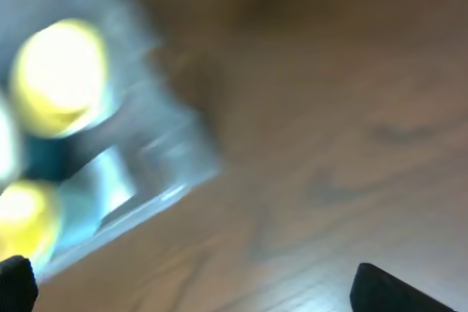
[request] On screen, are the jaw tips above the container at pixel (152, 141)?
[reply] no
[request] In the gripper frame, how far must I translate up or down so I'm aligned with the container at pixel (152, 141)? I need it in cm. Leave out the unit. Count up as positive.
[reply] -6.5
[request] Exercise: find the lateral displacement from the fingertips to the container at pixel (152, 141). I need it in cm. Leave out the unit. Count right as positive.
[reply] -4.5
